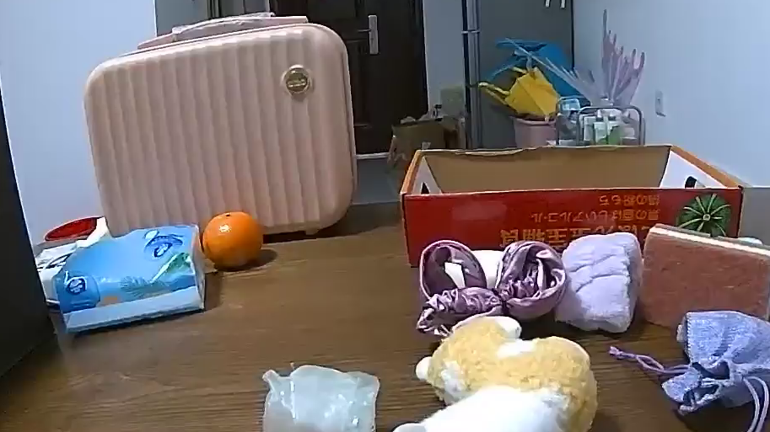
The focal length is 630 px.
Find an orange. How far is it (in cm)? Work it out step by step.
Location: (230, 239)
Endpoints: (232, 211), (232, 269)
Size in pixels = 269 - 211 = 58 px
Physical size ≈ 6.0 cm
Distance from the camera = focal length * physical size / size in pixels = 630 * 6.0 / 58 = 65.2 cm
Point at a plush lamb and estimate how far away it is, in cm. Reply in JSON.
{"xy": [521, 399], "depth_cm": 30.4}
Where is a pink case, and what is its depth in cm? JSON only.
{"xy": [230, 114], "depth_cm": 62.6}
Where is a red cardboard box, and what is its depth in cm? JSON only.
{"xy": [545, 194], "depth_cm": 57.2}
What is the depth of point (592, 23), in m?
2.707
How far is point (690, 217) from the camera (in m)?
0.587
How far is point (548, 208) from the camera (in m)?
0.579
